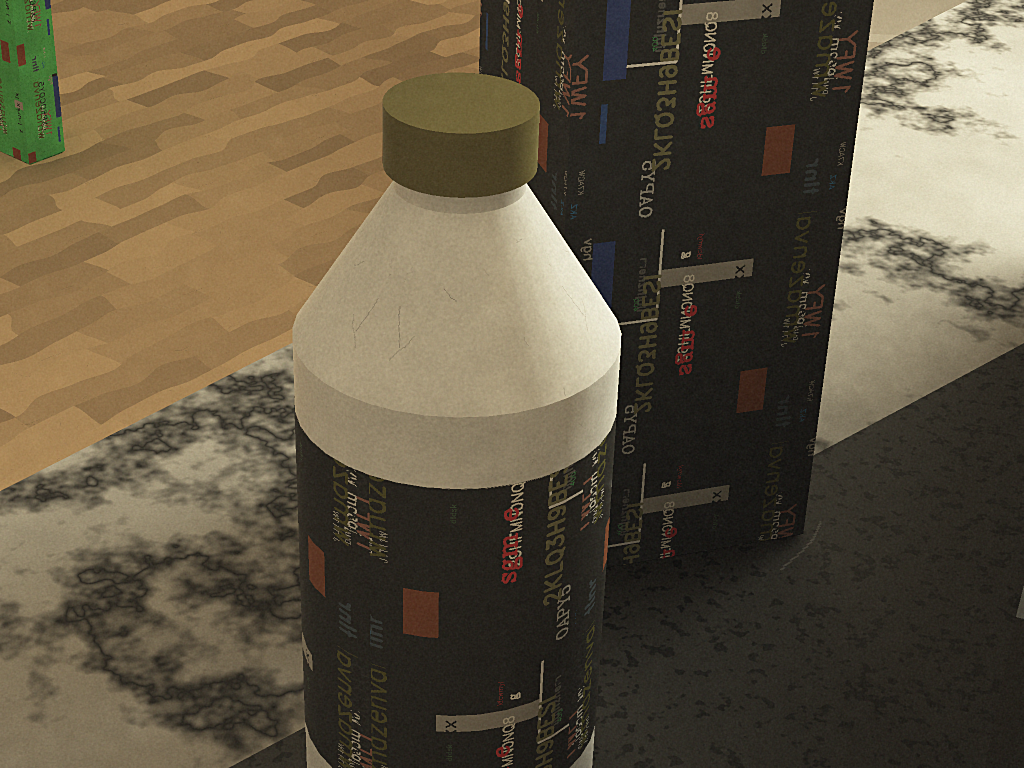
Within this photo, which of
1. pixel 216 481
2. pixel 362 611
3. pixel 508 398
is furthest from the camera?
pixel 216 481

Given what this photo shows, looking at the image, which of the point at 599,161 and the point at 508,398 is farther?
the point at 599,161

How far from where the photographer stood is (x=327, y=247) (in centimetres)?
242.9

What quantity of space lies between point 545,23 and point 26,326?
73.87 inches

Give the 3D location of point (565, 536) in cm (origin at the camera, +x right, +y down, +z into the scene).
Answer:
(1.1, 3.1, 38.4)

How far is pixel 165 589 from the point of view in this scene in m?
0.498

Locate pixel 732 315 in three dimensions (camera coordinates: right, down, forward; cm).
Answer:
(5.6, -1.7, 48.1)

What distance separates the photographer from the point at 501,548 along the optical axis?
377mm

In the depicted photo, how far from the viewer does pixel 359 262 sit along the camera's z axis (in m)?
0.370

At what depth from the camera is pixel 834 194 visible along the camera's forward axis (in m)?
0.472

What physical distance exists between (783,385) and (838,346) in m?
0.128

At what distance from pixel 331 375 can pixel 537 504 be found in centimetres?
4.8

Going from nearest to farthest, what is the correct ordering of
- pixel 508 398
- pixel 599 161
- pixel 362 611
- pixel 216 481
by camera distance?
1. pixel 508 398
2. pixel 362 611
3. pixel 599 161
4. pixel 216 481

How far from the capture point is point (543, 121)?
0.457 meters

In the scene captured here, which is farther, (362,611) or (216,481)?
(216,481)

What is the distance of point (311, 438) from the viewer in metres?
0.380

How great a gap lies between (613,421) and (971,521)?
0.184 meters

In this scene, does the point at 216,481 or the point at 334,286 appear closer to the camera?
the point at 334,286

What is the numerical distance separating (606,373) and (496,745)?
0.283 feet

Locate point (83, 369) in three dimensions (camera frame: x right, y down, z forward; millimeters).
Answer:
(-484, -16, 2151)

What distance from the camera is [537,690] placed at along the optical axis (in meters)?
0.400

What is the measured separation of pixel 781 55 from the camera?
44.7 cm

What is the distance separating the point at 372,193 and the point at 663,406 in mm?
2111
